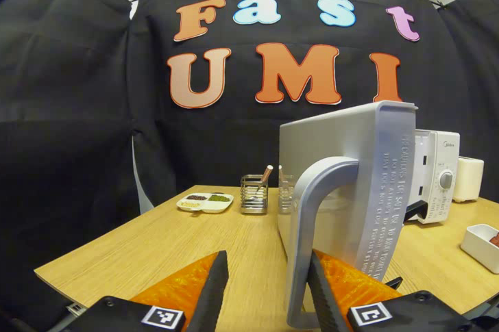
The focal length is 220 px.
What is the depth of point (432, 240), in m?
0.315
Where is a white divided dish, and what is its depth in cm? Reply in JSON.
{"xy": [208, 206], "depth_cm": 63.5}
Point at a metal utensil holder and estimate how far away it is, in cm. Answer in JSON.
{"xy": [253, 190], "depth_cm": 62.8}
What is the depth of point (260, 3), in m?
0.822
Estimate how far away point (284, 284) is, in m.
0.279
